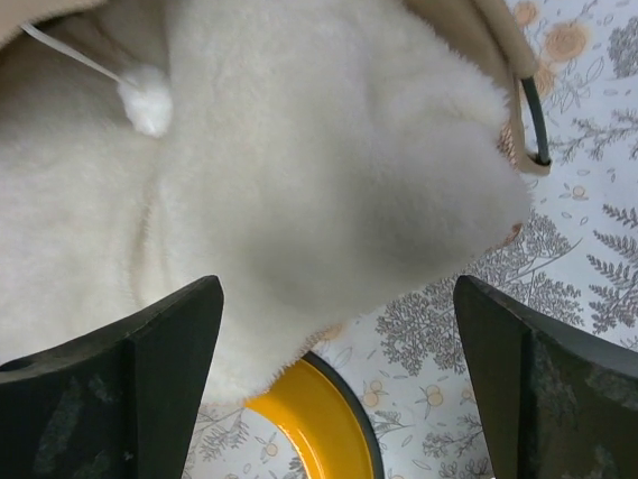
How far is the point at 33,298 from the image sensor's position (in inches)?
8.66

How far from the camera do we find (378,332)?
0.333m

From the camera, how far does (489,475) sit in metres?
0.300

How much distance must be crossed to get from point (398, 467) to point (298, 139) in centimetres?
26.5

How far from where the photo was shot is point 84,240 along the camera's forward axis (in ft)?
0.746

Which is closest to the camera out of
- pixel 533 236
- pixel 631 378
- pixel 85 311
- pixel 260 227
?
pixel 631 378

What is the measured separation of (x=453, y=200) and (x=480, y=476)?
251 mm

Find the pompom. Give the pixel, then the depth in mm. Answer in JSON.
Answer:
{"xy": [147, 102], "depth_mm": 248}

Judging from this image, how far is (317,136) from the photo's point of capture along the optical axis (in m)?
0.156

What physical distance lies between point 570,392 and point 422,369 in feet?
0.851

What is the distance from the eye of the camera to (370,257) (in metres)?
0.157

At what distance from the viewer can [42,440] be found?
64 millimetres

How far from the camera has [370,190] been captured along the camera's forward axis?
0.149 metres

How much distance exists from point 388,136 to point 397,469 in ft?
0.872

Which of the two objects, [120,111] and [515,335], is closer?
[515,335]

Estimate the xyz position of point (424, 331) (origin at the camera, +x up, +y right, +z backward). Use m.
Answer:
(-0.068, 0.078, -0.324)

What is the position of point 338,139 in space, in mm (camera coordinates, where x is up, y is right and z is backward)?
(35, 7, -153)

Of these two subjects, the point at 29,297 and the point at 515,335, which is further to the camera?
the point at 29,297
